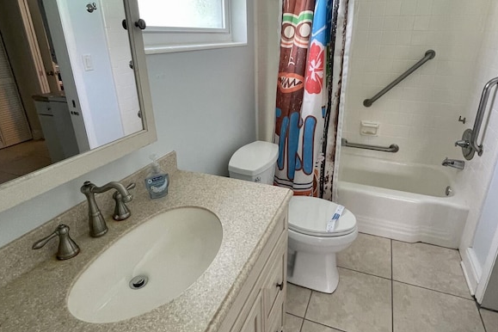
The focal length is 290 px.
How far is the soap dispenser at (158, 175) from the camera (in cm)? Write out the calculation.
Endpoints: (153, 155), (153, 199)
Real size ≈ 15.8 cm
Apparent size = 199 - 155 = 44 px
Distance = focal length * real size / apparent size = 290 * 15.8 / 44 = 104.1 cm
